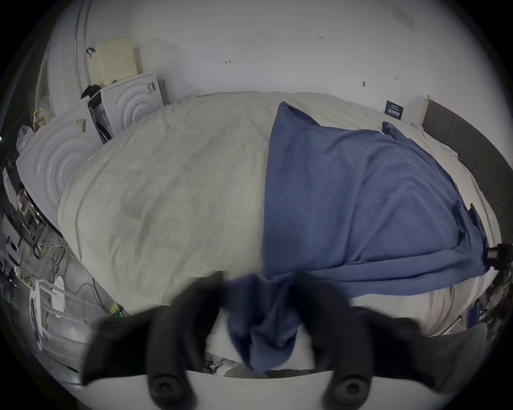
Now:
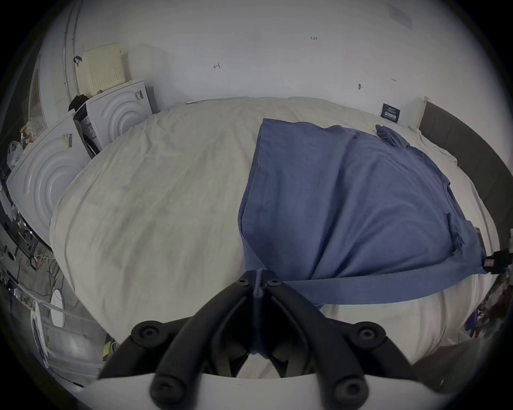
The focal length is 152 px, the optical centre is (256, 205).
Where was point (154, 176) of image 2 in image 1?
[176, 146]
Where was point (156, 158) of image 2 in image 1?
[177, 134]
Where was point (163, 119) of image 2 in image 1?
[177, 108]
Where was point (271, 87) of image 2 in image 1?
[280, 83]
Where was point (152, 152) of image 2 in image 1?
[172, 131]
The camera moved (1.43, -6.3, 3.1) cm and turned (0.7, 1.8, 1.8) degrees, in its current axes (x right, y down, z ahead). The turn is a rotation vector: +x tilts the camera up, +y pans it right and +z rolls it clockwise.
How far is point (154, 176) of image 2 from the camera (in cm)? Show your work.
Same point in image 1: (176, 146)
Lens distortion: too large to triangulate
Depth ≈ 26.1 cm
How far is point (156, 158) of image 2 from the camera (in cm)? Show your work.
Same point in image 1: (177, 134)
Lens distortion: too large to triangulate
Depth ≈ 30.8 cm
